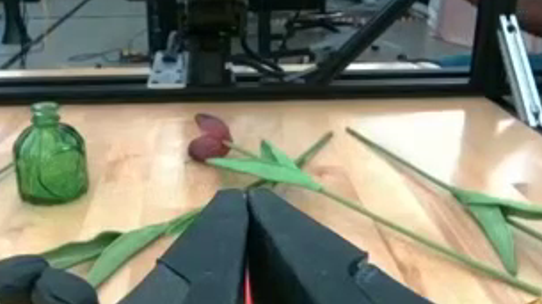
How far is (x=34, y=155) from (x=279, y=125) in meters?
0.300

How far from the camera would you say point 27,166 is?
1.569 feet

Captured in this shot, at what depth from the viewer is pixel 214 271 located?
73mm

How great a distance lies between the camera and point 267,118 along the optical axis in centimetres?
71.1

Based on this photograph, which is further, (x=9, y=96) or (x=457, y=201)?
(x=9, y=96)

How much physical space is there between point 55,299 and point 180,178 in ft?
0.737

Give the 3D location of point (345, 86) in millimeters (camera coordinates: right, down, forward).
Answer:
(95, -87, 778)

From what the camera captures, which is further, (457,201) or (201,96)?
(201,96)

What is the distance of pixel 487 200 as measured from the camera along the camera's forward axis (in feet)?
1.622

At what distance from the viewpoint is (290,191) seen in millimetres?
531

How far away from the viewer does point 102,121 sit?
684mm

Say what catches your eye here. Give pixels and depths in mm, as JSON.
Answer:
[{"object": "table", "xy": [400, 164], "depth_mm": 593}]

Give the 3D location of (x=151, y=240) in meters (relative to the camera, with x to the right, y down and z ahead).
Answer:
(-0.093, 0.069, 0.443)

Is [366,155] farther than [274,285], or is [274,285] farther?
[366,155]

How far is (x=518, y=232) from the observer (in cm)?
48.2

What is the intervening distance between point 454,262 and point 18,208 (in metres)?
0.354

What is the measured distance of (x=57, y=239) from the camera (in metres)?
0.440

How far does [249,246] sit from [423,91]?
73.2 cm
